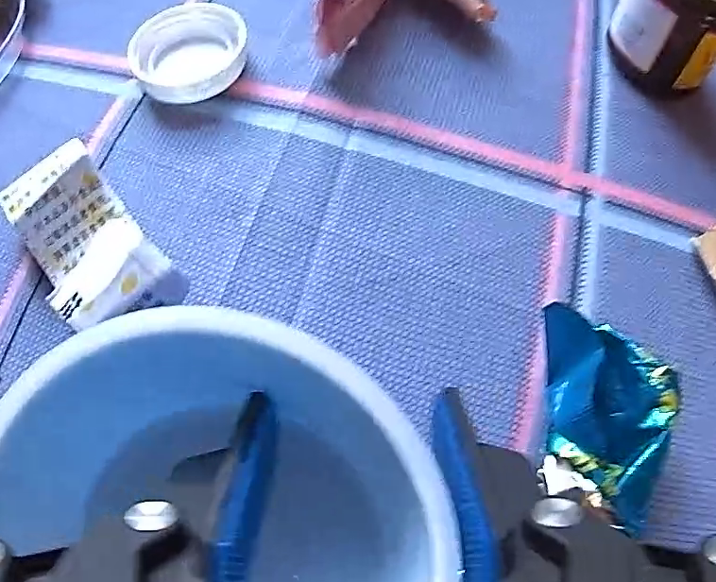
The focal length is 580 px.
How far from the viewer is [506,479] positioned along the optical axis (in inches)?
3.66

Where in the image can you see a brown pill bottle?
(675, 4)

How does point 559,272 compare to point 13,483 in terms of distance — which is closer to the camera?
point 13,483

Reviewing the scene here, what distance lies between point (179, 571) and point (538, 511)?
0.05m

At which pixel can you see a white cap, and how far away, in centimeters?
(189, 51), 18.6 centimeters

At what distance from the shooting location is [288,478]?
4.83 inches

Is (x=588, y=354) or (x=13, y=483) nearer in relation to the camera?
(x=13, y=483)

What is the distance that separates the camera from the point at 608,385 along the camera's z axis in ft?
0.40

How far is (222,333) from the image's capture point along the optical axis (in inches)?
3.67

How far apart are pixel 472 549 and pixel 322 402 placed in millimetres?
36

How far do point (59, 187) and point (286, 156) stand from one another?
0.07 meters

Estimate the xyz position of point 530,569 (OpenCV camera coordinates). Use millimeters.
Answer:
(24, 39, 72)

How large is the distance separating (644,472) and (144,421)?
0.364 ft

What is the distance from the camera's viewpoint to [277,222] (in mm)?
163

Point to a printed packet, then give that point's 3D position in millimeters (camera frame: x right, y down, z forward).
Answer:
(80, 231), at (-79, -16, 151)

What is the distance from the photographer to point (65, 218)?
0.15 metres

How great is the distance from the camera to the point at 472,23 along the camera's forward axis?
0.20 metres

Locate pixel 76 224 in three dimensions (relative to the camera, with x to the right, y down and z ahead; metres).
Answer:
(-0.080, -0.018, 0.150)

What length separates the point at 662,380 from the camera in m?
0.12

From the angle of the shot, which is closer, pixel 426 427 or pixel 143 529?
pixel 143 529

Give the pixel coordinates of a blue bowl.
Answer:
(127, 373)
